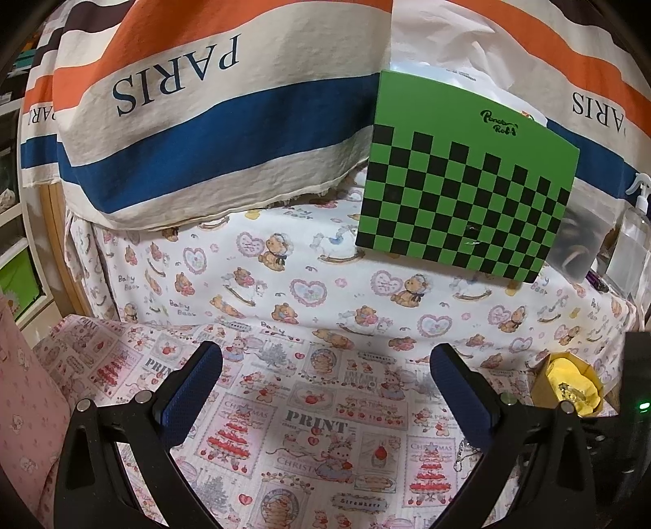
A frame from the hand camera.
What depth does the camera see the spot at pixel (379, 278) at, in inches? 9 inches
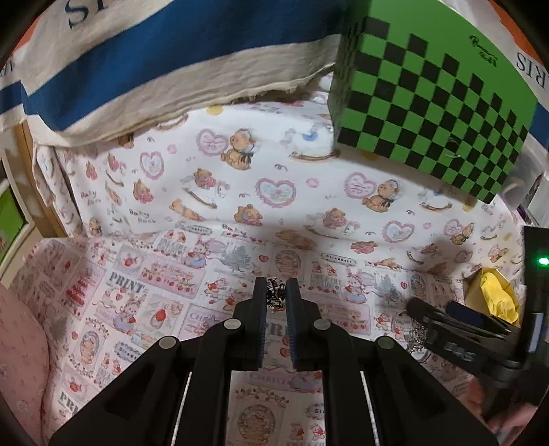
What depth does the camera see the spot at pixel (317, 147) at, in inches? 6 inches
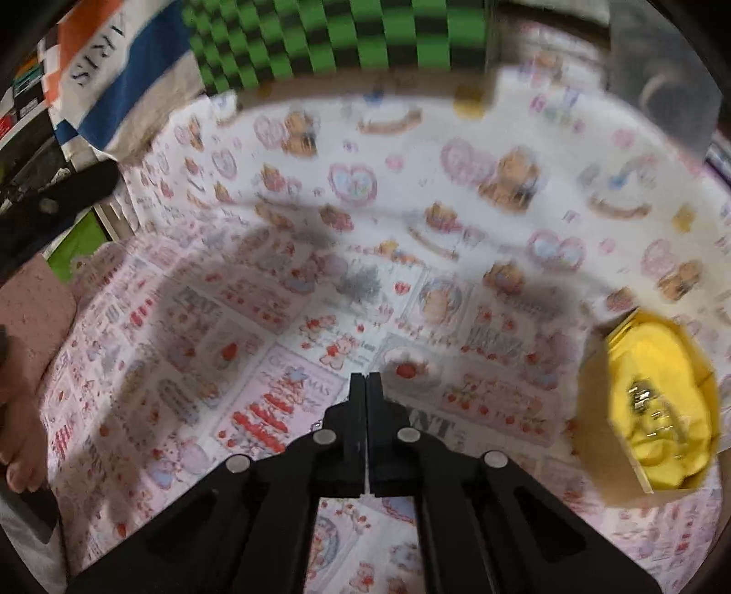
What depth does the camera see the spot at pixel (416, 101) at, in inches? 4 inches
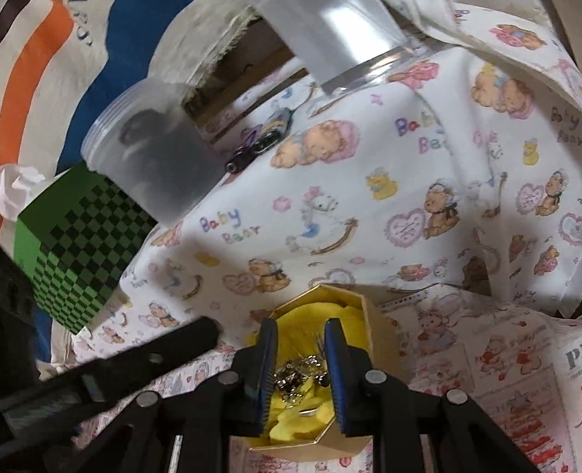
What depth does the camera see the white nursery-print cloth at (346, 206) at, in inches? 6 inches
